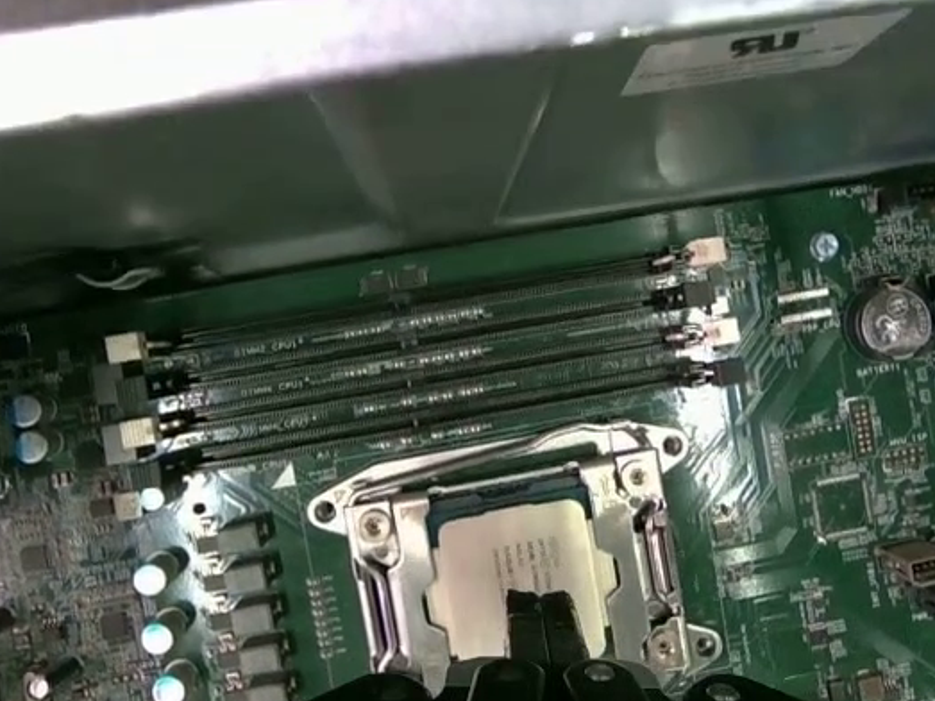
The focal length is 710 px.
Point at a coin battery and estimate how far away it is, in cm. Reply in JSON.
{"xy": [892, 319], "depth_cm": 19.2}
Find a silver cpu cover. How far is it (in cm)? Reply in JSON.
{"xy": [385, 560], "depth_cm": 18.4}
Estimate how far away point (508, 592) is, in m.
0.168
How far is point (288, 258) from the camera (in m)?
0.182
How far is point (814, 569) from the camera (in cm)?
19.6
